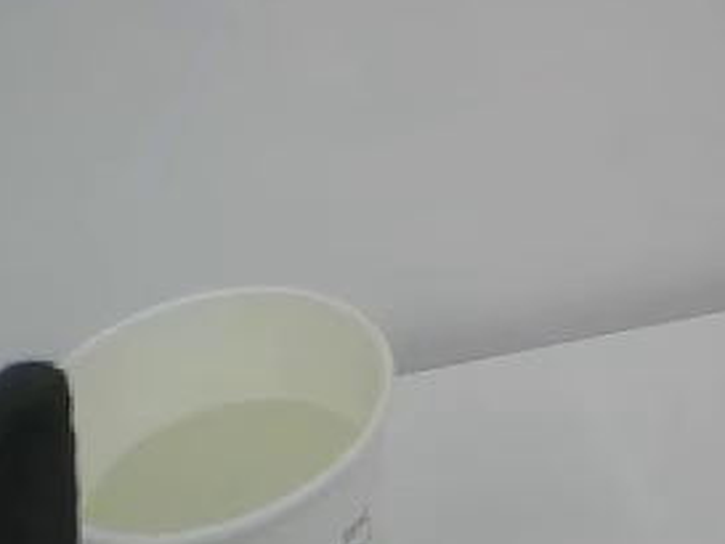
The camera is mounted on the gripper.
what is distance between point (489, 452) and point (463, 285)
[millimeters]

about 73 millimeters

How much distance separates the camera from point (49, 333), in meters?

about 0.481 meters

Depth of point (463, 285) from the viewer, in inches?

about 19.6 inches

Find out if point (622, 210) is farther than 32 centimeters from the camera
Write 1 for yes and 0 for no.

1

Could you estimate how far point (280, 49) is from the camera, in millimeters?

about 429 millimeters

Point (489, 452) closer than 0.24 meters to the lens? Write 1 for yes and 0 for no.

0

